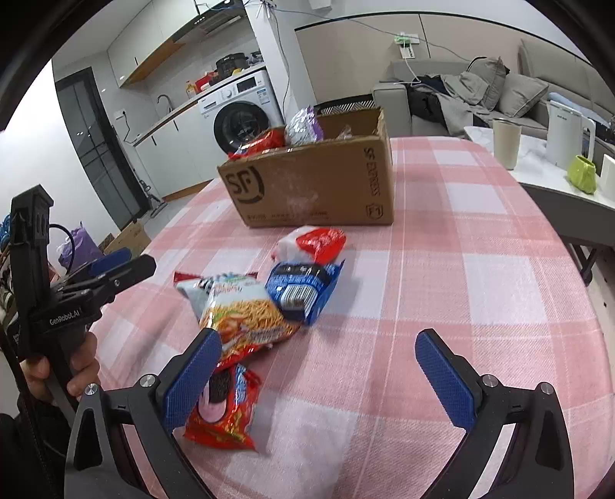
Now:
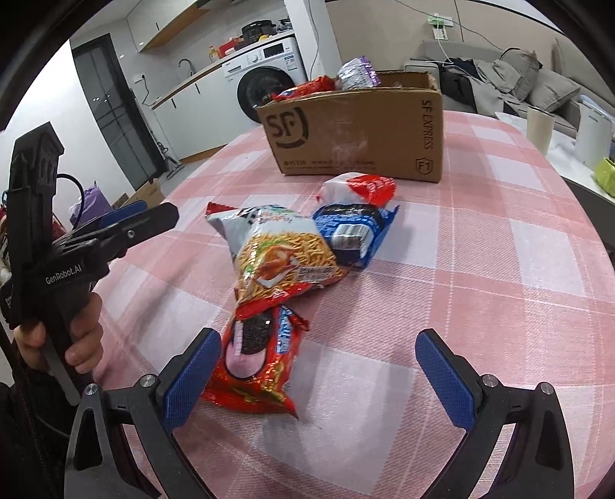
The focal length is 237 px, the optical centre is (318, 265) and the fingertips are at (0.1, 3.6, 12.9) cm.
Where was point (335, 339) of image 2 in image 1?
[288, 388]
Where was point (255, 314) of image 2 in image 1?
[216, 372]
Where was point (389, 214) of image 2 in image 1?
[335, 269]
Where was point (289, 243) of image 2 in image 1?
[239, 312]
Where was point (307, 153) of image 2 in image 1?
[265, 207]
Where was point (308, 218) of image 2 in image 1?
[259, 284]
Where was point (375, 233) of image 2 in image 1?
[319, 291]
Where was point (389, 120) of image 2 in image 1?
[335, 172]
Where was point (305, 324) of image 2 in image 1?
[258, 378]
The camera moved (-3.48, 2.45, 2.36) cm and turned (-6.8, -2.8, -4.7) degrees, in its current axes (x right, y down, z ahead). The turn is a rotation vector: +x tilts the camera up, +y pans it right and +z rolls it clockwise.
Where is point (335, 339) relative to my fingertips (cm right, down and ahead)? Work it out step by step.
In image 1: (288, 388)
Lens distortion: too large to triangulate
Depth ~ 15.7 cm
Right of the camera = (x - centre x) * depth / focal length = (335 - 318) * 15.7 / 237 = 1.1 cm
Down from the camera = (y - centre y) * depth / focal length = (339 - 265) * 15.7 / 237 = 4.9 cm
Offset = (right, down, depth) - fingertips = (1.1, 4.9, 15.7) - (0.1, 3.6, 12.9) = (1.0, 1.3, 2.8) cm
If I closed now, would that point be between the fingertips? no
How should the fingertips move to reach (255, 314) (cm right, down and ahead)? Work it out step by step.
In image 1: (216, 372)
Lens distortion: too large to triangulate
Depth ~ 14.0 cm
Right of the camera ~ -3.9 cm
Down from the camera ~ 3.0 cm
Offset = (right, down, depth) - fingertips = (-3.9, 3.0, 14.0) - (0.1, 3.6, 12.9) = (-4.0, -0.6, 1.1) cm
If I closed now, would that point be between the fingertips? maybe
